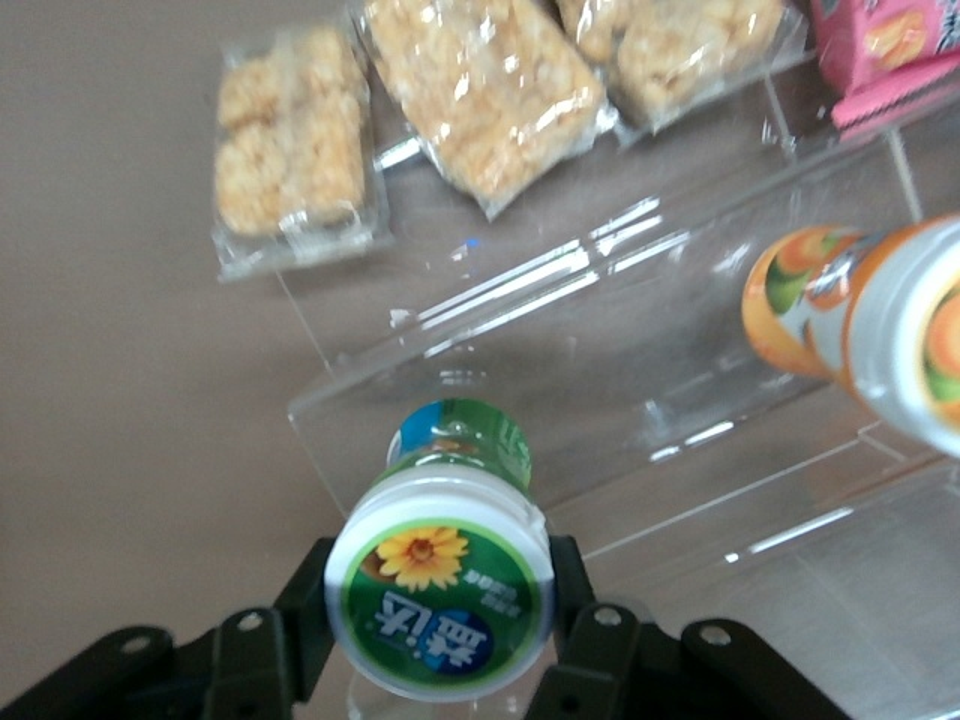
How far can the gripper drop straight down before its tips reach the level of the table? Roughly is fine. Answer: approximately 6 inches
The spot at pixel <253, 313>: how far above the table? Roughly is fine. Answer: approximately 0 inches
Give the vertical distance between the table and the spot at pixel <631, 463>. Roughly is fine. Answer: approximately 0 inches
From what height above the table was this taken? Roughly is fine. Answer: approximately 11 inches
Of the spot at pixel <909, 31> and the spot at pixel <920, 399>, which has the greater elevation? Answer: the spot at pixel <920, 399>
